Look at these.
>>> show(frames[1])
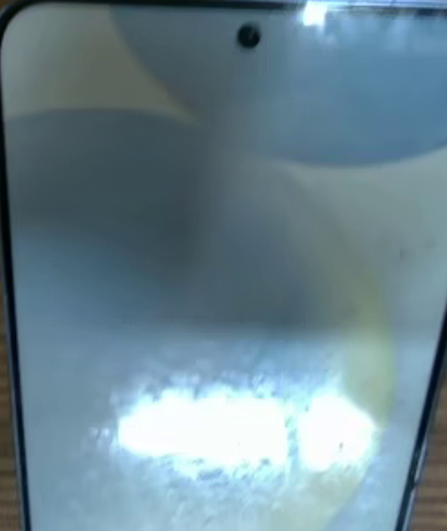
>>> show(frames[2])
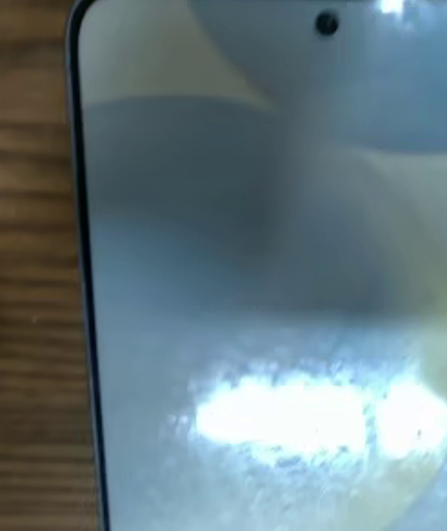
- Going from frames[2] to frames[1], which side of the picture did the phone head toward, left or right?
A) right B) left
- B
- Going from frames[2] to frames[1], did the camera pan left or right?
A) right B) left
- A
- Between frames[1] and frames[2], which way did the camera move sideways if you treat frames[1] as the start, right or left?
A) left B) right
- A
